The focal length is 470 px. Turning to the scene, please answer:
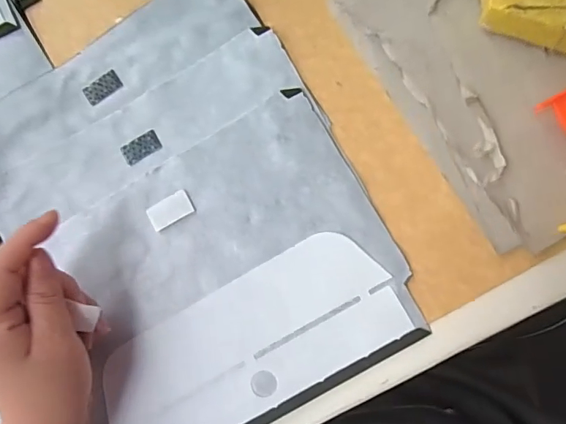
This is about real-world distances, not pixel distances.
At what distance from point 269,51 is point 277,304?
0.183 metres

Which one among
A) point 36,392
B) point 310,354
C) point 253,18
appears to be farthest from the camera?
point 253,18

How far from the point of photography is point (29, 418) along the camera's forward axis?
0.866ft

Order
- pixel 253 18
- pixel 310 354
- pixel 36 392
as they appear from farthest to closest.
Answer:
pixel 253 18
pixel 310 354
pixel 36 392

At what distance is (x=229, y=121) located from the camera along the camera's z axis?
0.347 metres

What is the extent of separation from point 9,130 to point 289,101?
0.703ft

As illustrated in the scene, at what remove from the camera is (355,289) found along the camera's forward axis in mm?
325

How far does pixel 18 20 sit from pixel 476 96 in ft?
1.158

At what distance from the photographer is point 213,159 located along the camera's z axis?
34.3cm

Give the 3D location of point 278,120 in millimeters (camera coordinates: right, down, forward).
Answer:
(-4, -65, 342)

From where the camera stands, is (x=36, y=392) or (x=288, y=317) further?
(x=288, y=317)

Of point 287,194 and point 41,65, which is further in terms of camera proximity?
point 41,65

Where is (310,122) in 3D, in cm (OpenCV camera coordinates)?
(1.9, -6.3, 34.2)

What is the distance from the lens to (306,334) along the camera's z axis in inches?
12.74

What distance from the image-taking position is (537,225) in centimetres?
32.1

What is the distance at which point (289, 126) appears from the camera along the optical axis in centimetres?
34.2

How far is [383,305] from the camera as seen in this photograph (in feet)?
1.055

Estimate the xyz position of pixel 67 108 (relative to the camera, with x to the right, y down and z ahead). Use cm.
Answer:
(-16.6, -7.9, 35.9)

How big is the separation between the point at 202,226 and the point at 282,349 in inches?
4.11

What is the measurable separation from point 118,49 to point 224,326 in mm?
228

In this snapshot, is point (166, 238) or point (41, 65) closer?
point (166, 238)

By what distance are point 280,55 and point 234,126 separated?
2.41 inches

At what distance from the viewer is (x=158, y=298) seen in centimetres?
33.3
